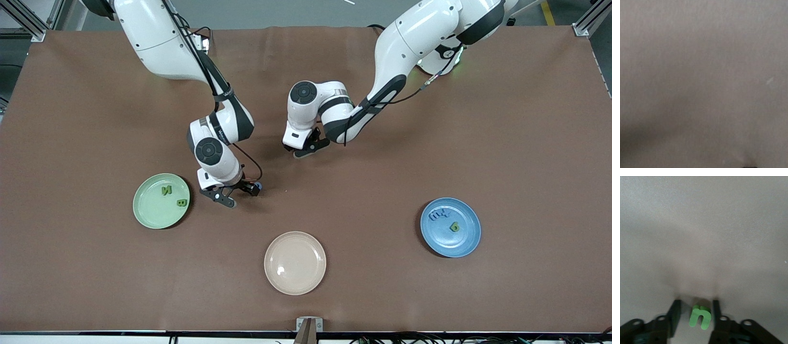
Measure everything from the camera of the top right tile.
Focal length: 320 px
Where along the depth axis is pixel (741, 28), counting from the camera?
5.3 in
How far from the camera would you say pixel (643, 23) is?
5.1 in
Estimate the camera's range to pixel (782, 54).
5.5 in
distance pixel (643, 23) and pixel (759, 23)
1.9 in
